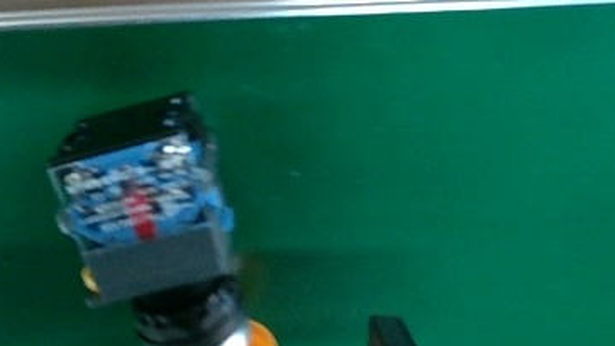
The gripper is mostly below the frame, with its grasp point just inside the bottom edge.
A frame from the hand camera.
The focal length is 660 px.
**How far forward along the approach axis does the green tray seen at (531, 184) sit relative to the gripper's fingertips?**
Approximately 0.7 inches

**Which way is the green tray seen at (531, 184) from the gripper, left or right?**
Right

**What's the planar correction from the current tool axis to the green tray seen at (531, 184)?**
Right by 3.8 inches, up by 1.3 inches

